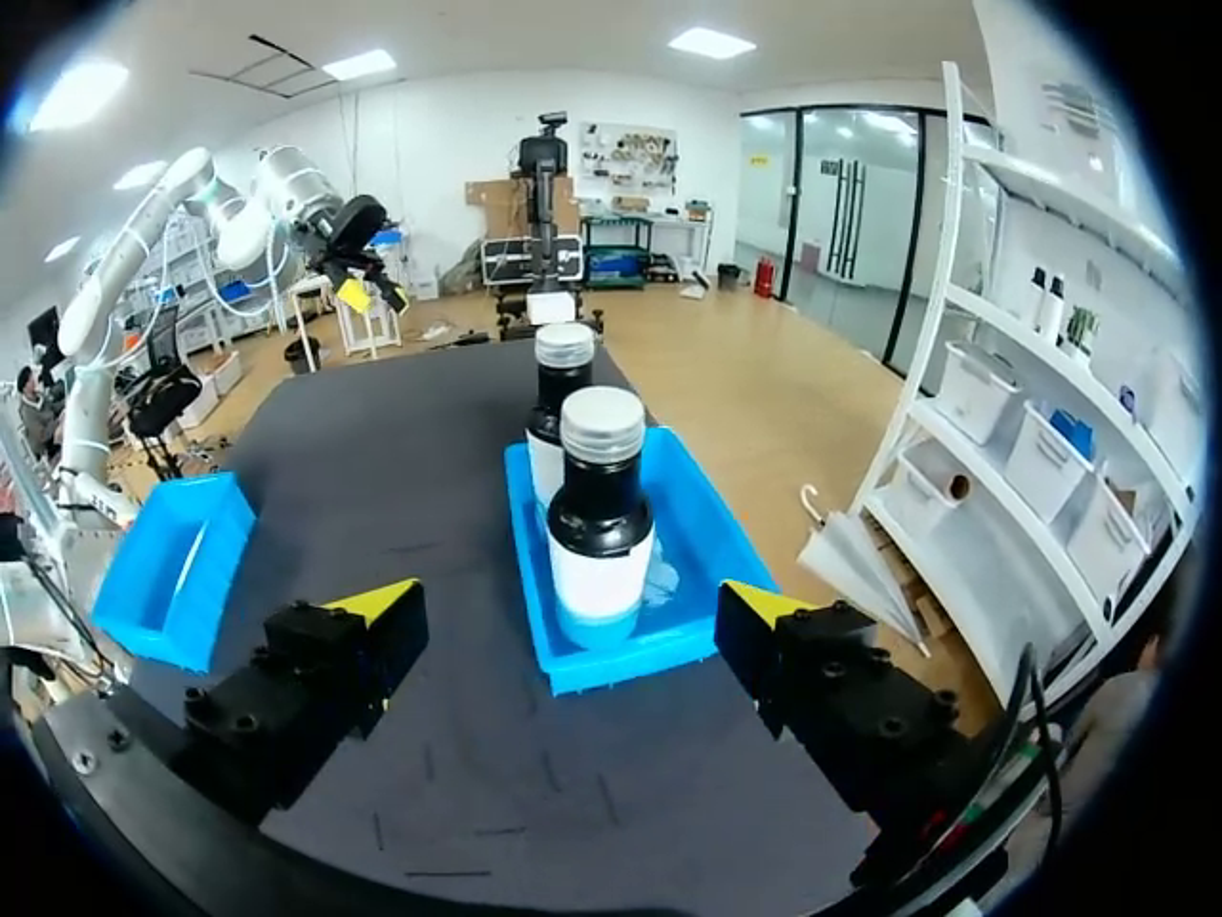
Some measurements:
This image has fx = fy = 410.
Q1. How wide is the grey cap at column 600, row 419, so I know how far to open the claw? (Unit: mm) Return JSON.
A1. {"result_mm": 39}

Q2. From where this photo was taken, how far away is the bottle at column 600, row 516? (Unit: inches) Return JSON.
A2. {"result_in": 8.3}

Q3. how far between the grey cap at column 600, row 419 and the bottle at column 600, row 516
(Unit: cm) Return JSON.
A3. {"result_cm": 5.5}

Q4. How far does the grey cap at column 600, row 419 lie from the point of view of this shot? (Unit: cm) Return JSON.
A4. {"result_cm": 18.8}

